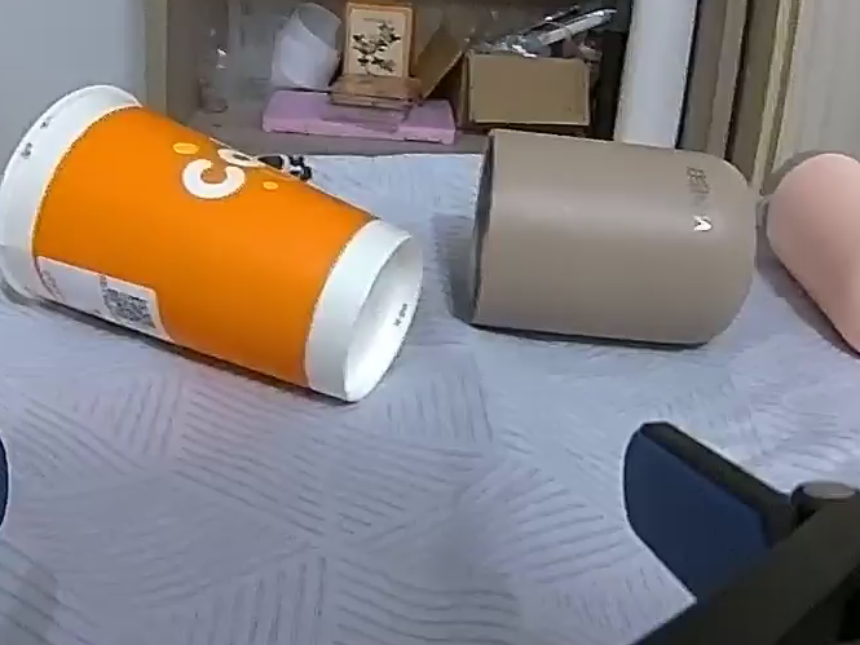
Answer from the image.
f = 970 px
The object referred to as the orange paper cup is roughly 6 inches long.
The estimated depth of the orange paper cup from the camera is 13 inches.
Comparing how far the beige tumbler @ column 591, row 239 and the grey patterned cloth @ column 203, row 525 are from the camera, the farther is the beige tumbler.
Edge to edge, the orange paper cup spans 3 inches.
